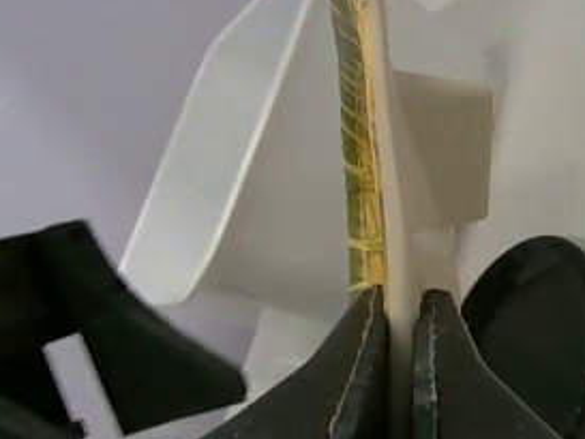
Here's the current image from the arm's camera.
- Which is more close to camera, the point at 9,410 or the point at 463,285?
- the point at 9,410
- Check whether the distance from the camera to the point at 275,401 is below 5 centimetres. (yes/no)
- no
- Looking at this photo, what's the depth of the point at 43,56 (cm)?
- 93.3 centimetres
- What's the range from the camera to the point at 316,71 (cm)?
- 52.9 centimetres
